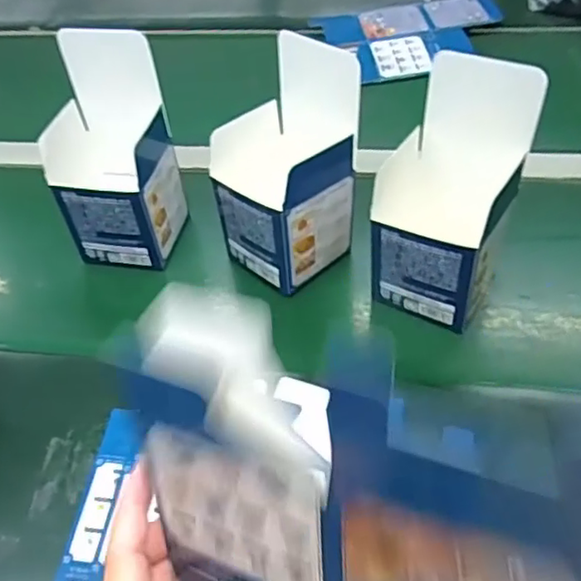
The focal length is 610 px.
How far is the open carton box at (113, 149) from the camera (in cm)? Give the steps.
Edges: (79, 28), (135, 267)
Real size ≈ 21.6 cm
Apparent size = √((135 − 79)² + (267 − 28)²) = 245 px
Depth = focal length × real size ÷ apparent size = 610 × 21.6 ÷ 245 = 53.8 cm
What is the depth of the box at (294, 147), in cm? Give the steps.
Edges: (299, 34), (283, 293)
Real size ≈ 21.6 cm
Apparent size = √((299 − 283)² + (293 − 34)²) = 259 px
Depth = focal length × real size ÷ apparent size = 610 × 21.6 ÷ 259 = 50.9 cm
